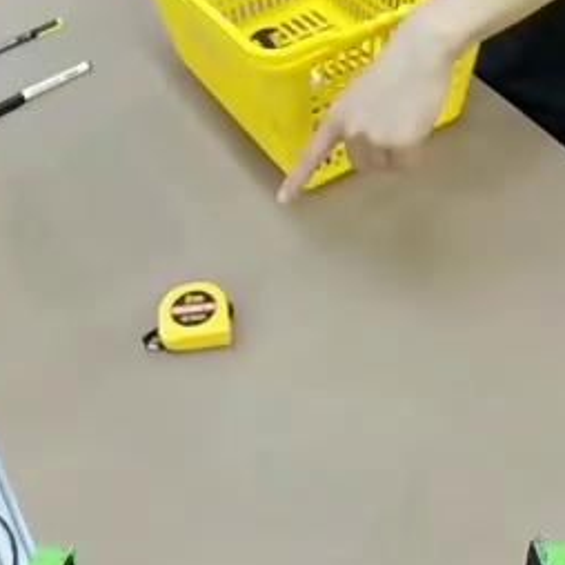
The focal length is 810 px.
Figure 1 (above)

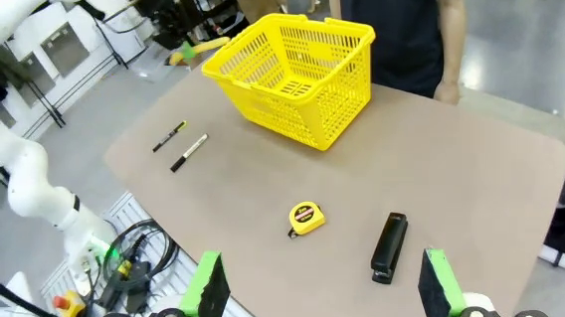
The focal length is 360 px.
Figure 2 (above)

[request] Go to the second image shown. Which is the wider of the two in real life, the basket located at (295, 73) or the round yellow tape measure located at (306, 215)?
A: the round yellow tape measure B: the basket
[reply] B: the basket
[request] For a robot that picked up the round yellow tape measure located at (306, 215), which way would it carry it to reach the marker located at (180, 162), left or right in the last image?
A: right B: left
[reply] B: left
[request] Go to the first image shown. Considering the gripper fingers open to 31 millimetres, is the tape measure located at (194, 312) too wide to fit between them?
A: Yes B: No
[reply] A: Yes
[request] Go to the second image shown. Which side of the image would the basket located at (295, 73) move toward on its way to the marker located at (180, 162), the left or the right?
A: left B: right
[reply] A: left
